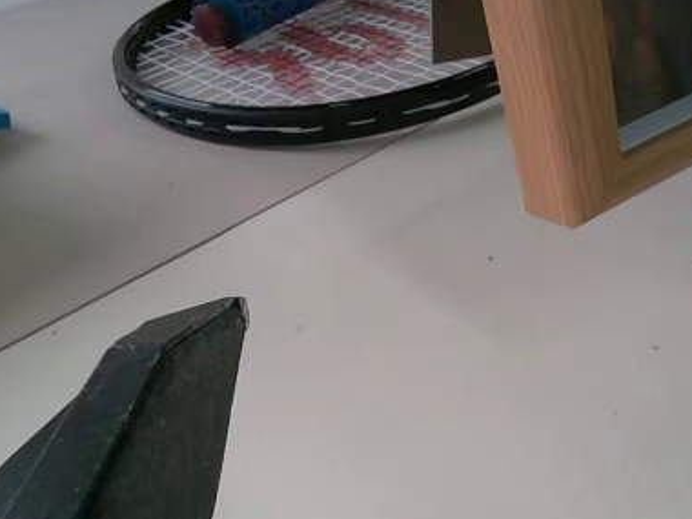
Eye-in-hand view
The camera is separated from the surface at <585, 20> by 16 cm.
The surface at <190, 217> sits 32 cm from the camera.
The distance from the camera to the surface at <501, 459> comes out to 20 cm.
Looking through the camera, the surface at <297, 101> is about 38 cm away.
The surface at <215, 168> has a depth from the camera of 35 cm.
